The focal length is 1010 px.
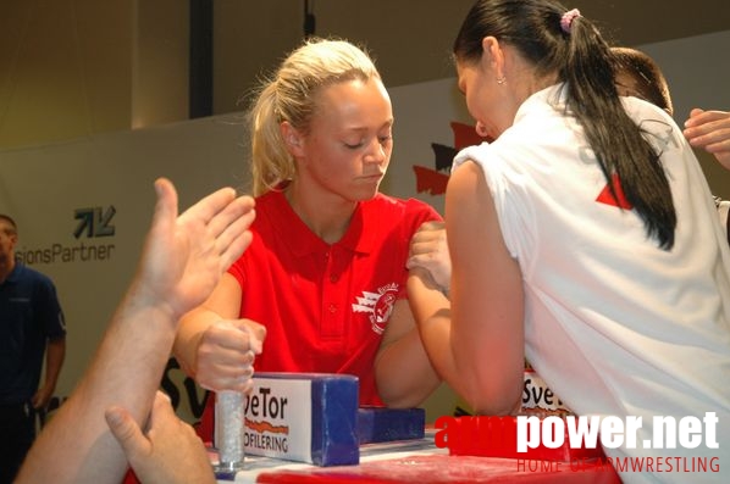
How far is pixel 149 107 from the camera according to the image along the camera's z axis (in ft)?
19.8

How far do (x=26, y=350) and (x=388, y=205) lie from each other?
308cm

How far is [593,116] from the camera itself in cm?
129

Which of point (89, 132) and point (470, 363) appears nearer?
point (470, 363)

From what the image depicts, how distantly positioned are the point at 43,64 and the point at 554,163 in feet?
19.8

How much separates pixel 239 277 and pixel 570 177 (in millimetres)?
736

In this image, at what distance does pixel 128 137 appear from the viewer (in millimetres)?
4906

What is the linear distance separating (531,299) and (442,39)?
423 centimetres

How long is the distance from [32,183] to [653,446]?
4.68 meters

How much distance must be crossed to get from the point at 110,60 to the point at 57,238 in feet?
4.99

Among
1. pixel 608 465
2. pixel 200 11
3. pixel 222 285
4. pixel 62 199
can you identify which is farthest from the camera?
pixel 200 11

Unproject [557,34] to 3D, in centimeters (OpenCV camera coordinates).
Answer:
(27, -29, 142)

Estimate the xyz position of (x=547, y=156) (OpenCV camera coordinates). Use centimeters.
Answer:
(22, -10, 122)

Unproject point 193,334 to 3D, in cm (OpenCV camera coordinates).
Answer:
(-26, 14, 151)

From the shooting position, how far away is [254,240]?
1.82 m

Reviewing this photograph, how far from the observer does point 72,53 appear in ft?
21.5

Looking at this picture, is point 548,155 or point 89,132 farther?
point 89,132

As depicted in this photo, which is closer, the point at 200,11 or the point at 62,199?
the point at 62,199

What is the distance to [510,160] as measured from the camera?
123 centimetres

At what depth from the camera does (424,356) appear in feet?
5.62

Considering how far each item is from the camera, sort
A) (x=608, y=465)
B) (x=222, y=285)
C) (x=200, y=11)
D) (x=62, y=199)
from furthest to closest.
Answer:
1. (x=200, y=11)
2. (x=62, y=199)
3. (x=222, y=285)
4. (x=608, y=465)

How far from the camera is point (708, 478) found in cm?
114

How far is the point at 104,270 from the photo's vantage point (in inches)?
195
